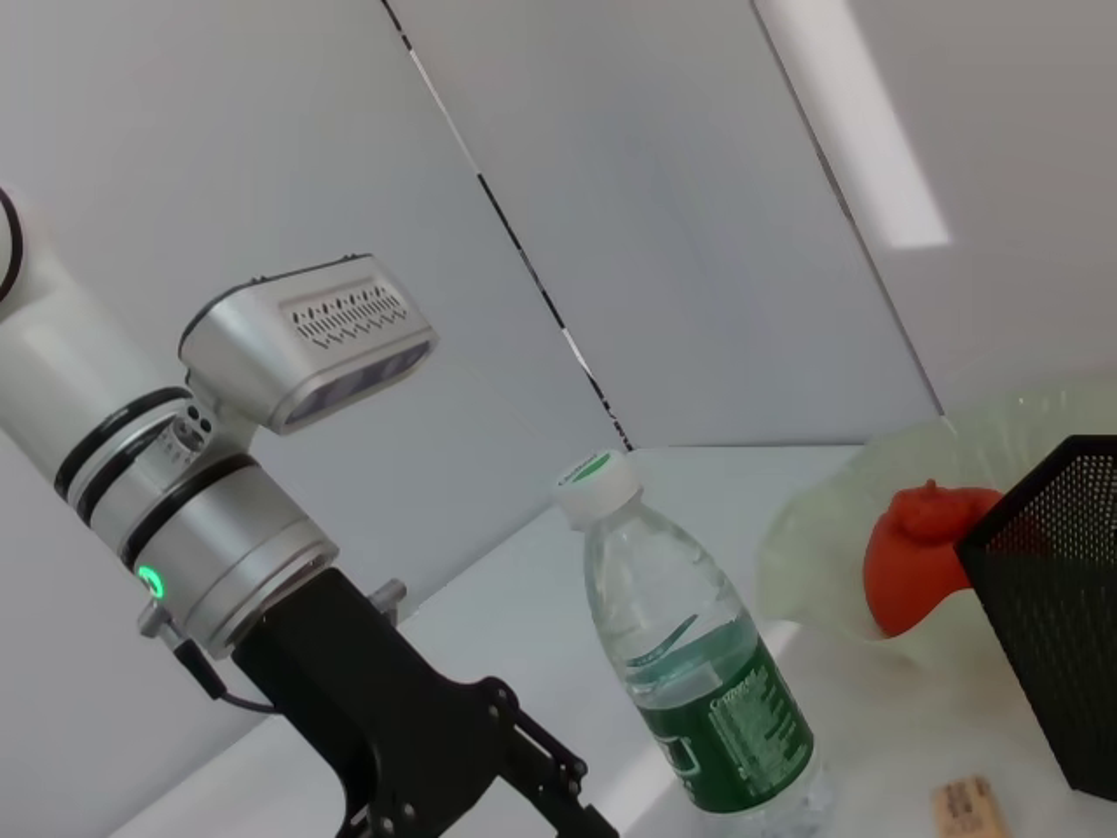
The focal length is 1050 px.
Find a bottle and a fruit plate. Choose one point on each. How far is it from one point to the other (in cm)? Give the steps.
Bottle: pixel (692, 662), depth ≈ 41.1 cm
Fruit plate: pixel (986, 444), depth ≈ 58.5 cm
Offset in the image plane ≈ 19.9 cm
Depth offset = 58.5 - 41.1 = 17.4 cm
Straight-line distance = √(offset in the image plane² + depth offset²) = √(19.9² + 17.4²) = 26.4 cm
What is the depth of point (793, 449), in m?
0.827
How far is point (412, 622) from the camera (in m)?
0.909
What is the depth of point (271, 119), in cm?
89.9
